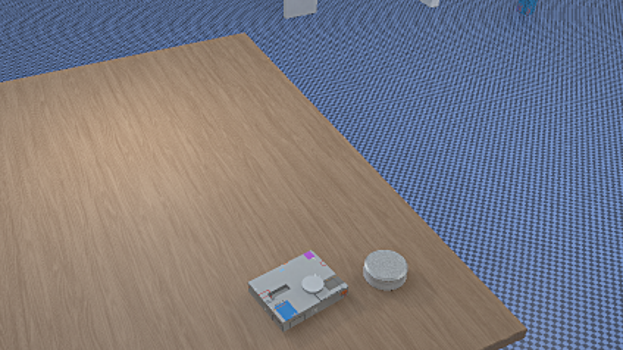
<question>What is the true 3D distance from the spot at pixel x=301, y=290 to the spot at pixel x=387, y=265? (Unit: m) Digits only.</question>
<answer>0.177</answer>
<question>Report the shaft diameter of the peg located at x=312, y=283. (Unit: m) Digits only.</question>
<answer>0.042</answer>
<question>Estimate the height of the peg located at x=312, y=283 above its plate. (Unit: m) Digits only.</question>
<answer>0.007</answer>
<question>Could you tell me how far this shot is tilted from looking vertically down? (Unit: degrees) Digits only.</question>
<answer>52</answer>
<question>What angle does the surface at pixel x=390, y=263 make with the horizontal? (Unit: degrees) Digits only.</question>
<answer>0</answer>
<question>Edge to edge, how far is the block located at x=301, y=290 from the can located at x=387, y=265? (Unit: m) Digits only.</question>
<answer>0.050</answer>
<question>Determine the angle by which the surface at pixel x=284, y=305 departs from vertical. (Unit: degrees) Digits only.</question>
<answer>89</answer>
